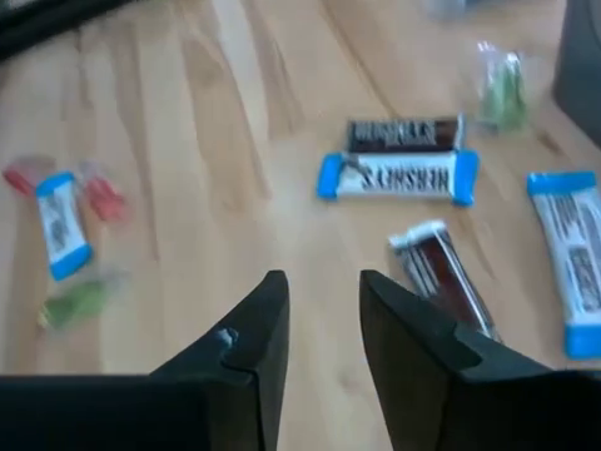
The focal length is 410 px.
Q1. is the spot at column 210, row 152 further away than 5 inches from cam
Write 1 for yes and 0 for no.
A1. 1

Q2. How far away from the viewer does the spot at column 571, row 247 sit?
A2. 19.9 centimeters

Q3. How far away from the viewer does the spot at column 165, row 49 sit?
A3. 39.6 centimeters

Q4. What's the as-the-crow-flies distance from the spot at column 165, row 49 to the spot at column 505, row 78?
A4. 30.7 centimeters

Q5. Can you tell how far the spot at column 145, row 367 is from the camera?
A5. 24.4 centimeters

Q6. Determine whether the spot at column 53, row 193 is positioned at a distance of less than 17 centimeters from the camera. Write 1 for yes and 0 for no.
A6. 0

